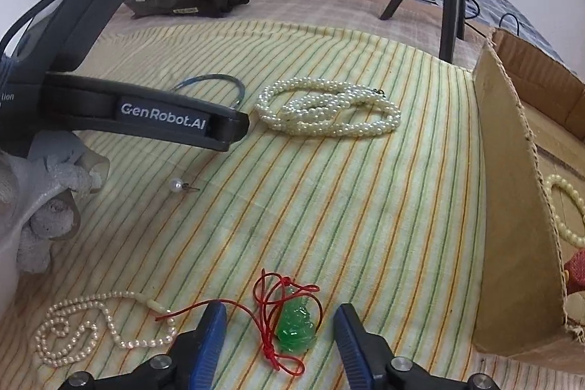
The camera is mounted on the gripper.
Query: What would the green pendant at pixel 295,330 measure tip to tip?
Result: 2 cm
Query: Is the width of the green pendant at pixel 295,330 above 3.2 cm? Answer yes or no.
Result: no
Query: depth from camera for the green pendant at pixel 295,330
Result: 11 cm
